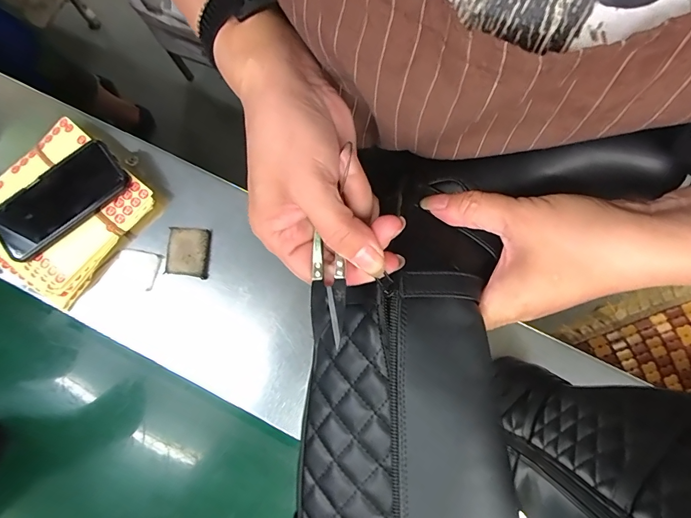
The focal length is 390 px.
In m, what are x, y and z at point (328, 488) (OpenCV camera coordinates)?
(-0.010, 0.137, 0.233)

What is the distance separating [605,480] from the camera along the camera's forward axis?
220 mm

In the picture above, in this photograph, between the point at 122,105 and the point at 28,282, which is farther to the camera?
the point at 122,105

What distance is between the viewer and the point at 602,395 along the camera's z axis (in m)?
0.28

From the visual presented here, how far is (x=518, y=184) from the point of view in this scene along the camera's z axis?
0.728ft

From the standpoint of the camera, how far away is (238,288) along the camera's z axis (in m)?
0.50

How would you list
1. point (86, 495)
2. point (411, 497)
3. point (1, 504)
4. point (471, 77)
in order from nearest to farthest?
point (471, 77) → point (411, 497) → point (1, 504) → point (86, 495)

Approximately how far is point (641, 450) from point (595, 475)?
34mm

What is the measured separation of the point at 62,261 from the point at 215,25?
403 mm

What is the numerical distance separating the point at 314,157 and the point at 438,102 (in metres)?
0.06

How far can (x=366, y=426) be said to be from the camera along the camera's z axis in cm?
22.3

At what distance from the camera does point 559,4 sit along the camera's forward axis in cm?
13.4

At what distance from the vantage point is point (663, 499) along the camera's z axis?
0.593 feet

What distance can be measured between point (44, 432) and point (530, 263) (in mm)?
661

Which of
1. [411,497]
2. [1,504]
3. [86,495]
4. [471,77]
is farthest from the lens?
[86,495]

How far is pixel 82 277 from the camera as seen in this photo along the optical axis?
497 millimetres

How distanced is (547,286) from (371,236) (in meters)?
0.09

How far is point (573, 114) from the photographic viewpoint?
0.538ft

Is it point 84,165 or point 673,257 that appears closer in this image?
point 673,257

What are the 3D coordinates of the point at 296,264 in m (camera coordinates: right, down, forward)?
(-0.027, 0.003, 0.217)

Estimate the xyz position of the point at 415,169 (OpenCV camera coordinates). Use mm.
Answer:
(46, -58, 251)

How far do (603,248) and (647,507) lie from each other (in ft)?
0.43

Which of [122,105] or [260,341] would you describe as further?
[122,105]
